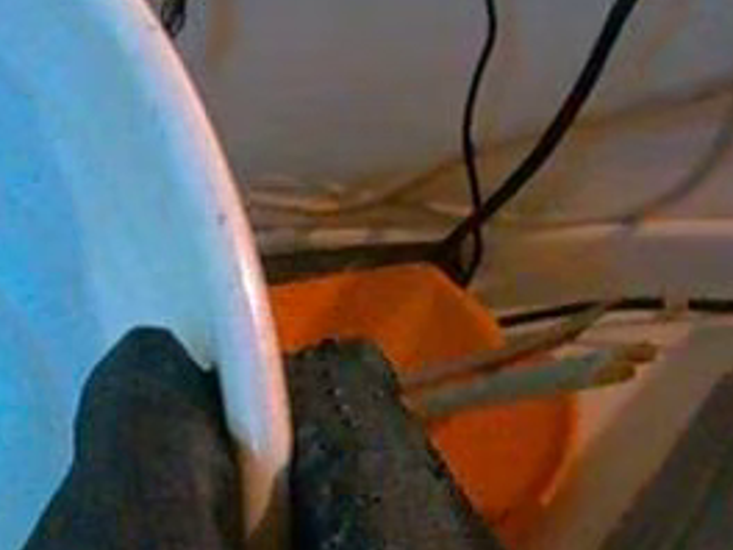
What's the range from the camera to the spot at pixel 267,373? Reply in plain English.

0.079 m.

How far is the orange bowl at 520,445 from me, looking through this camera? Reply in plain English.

That's 0.402 m.

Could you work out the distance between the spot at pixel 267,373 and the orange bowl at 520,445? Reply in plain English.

Best guess: 0.333 m.

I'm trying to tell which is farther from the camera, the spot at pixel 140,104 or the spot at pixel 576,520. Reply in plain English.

Farther: the spot at pixel 576,520

